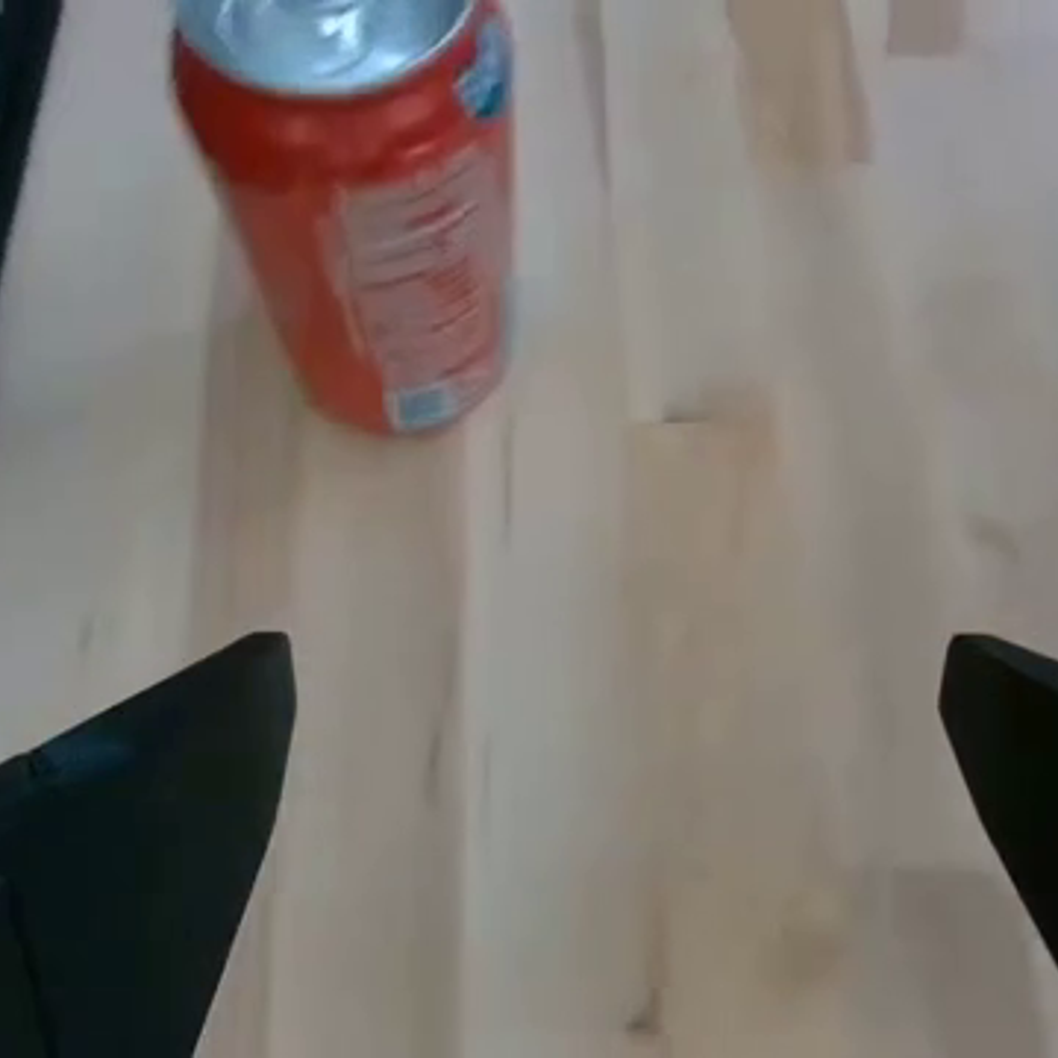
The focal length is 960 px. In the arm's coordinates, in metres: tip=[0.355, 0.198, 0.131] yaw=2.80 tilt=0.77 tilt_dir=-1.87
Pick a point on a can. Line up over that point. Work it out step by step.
Can: at (345, 92)
Where the gripper would land: (621, 815)
Gap right in the picture ≈ -0.047 m
Gap up in the picture ≈ 0.104 m
Picture right, in the arm's axes = (cos(yaw), sin(yaw)) = (cos(2.80), sin(2.80)) = (-0.942, 0.335)
Picture up, in the arm's axes = (-sin(yaw), cos(yaw)) = (-0.335, -0.942)
Move = gap right · picture right + gap up · picture up = -0.047 · (-0.942, 0.335) + 0.104 · (-0.335, -0.942) = (0.009, -0.114) m
New position = tip + move = (0.355, 0.198) + (0.009, -0.114) = (0.364, 0.084) m
Distance to move = √(0.009² + (-0.114)²) = 0.114 m
Lined up before moving (within 0.02 m)? 0.114 ≥ 0.02, so no
